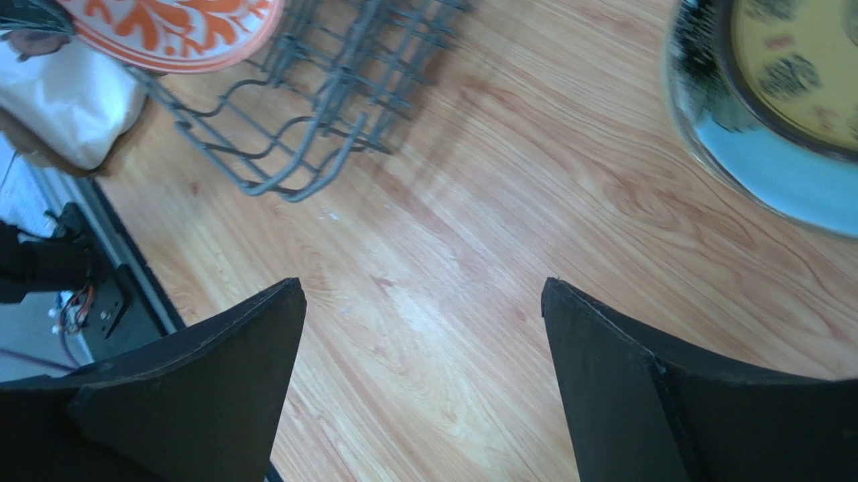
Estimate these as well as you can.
To shove the yellow plate @ 787,42 toward the middle of the image, which side of it do you press on, right or left? Right.
For a grab at the centre of this view, which way should the robot correct to get the yellow plate @ 787,42, right or left? Right.
